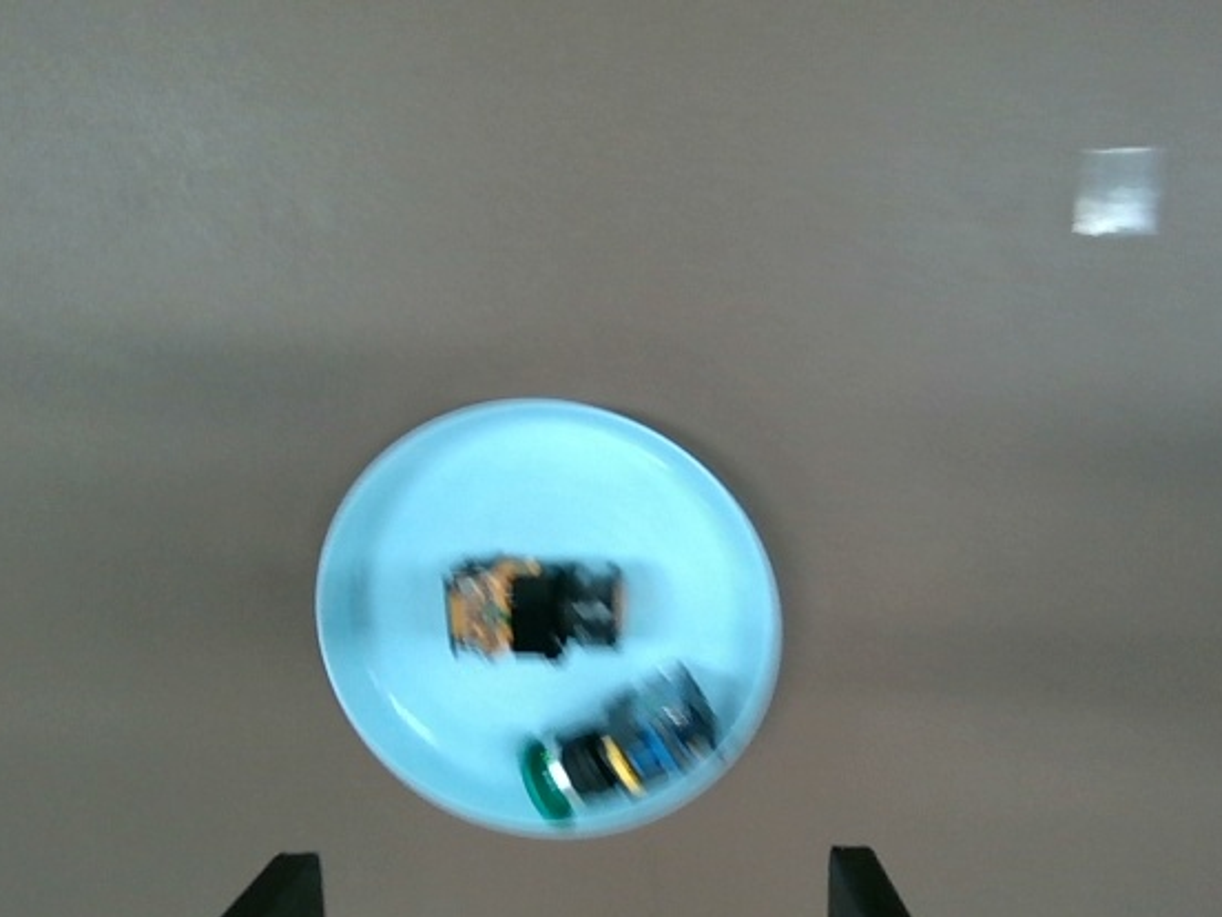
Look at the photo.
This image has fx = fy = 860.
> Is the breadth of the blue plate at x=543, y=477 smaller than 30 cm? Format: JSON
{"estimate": true}
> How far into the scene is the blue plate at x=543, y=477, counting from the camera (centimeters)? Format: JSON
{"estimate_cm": 34.6}
